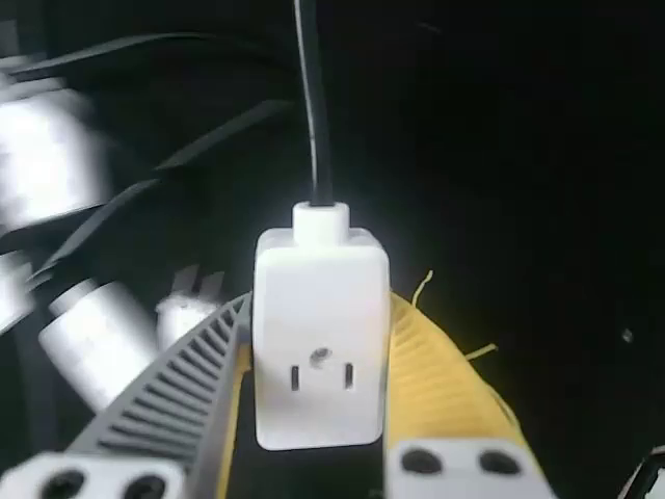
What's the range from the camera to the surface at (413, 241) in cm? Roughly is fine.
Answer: 23
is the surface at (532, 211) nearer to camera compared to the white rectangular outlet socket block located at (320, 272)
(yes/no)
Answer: no
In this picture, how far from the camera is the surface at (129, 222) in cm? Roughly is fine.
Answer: 23
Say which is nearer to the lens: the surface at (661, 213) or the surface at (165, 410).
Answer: surface at (165, 410)
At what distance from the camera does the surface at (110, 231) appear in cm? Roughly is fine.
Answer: 23
